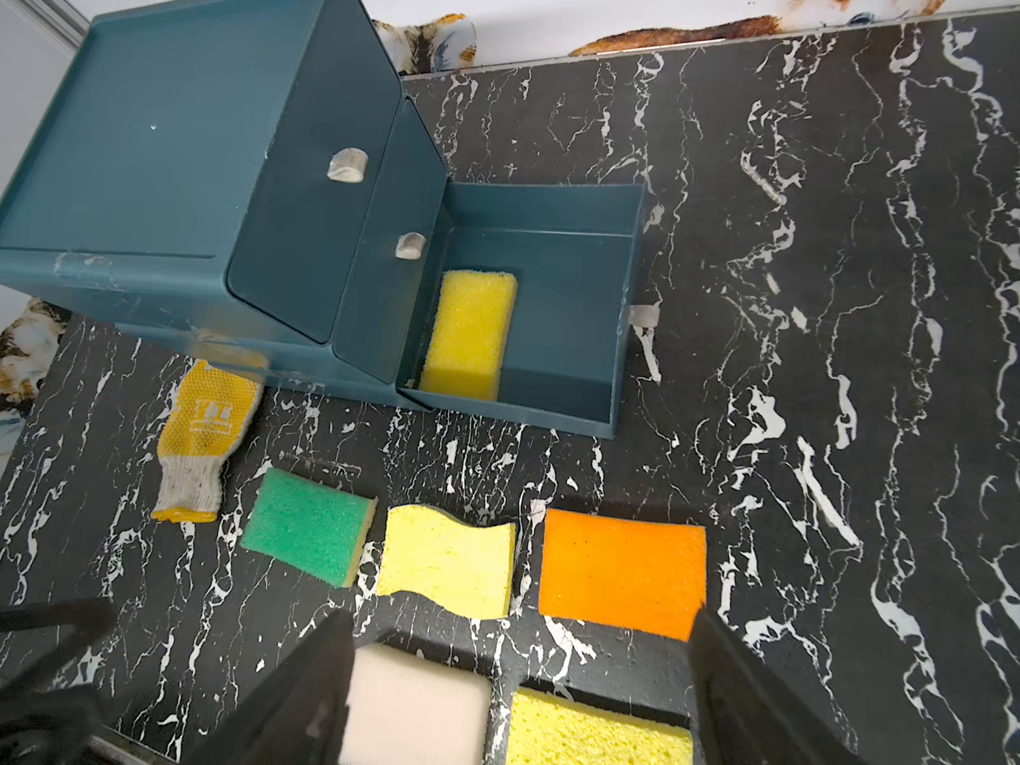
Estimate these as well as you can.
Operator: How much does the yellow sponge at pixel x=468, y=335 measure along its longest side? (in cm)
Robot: 11.1 cm
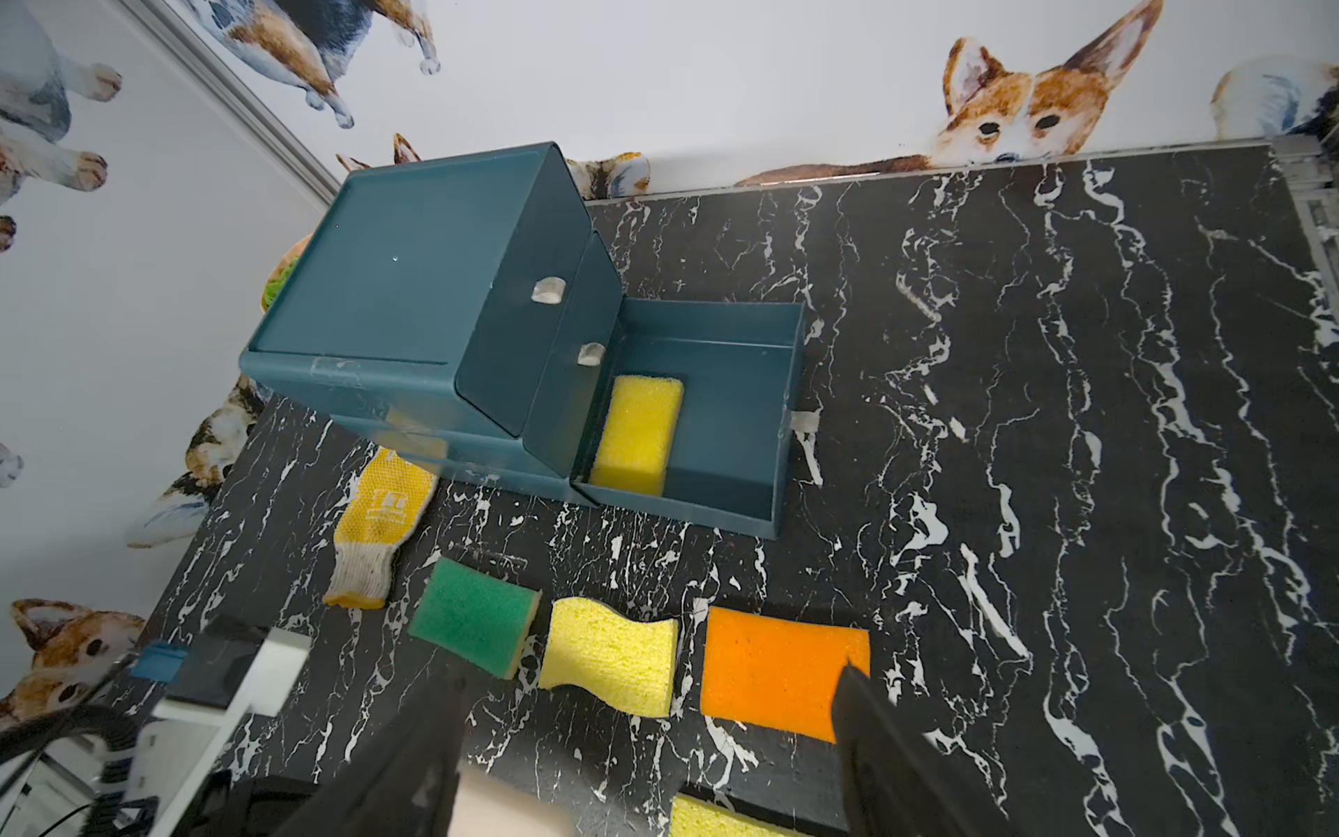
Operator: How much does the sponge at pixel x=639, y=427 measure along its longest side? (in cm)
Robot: 10.9 cm
